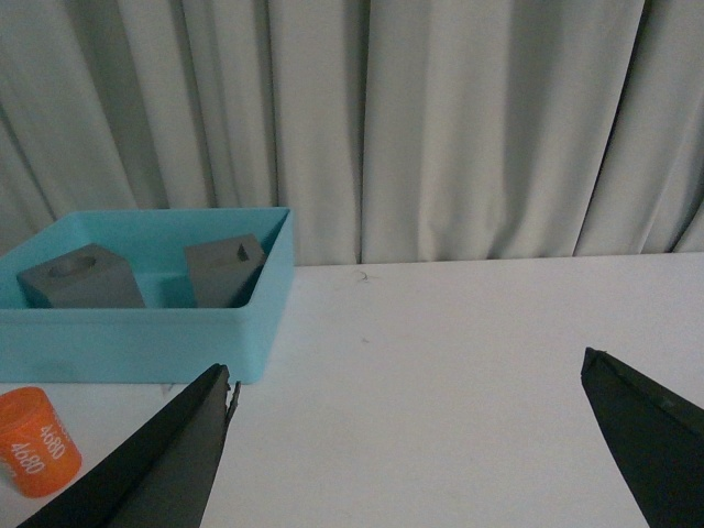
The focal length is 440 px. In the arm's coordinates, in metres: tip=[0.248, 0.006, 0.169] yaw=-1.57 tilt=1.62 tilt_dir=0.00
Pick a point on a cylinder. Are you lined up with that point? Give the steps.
Cylinder: pixel (32, 440)
Going straight down, the gripper lands: below the picture
Error right in the picture: about -0.255 m
Error up in the picture: about 0.150 m
Picture right, in the arm's axes = (cos(yaw), sin(yaw)) = (cos(-1.57), sin(-1.57)) = (0.001, -1.000)
Picture up, in the arm's axes = (-sin(yaw), cos(yaw)) = (1.000, 0.001)
Move = error right * picture right + error up * picture up = -0.255 * (0.001, -1.000) + 0.150 * (1.000, 0.001) = (0.150, 0.255) m
Target = tip + move = (0.248, 0.006) + (0.150, 0.255) = (0.398, 0.261) m
Distance to move = sqrt(0.150^2 + 0.255^2) = 0.296 m
Lined up (within 0.02 m)? 0.296 >= 0.02, so no
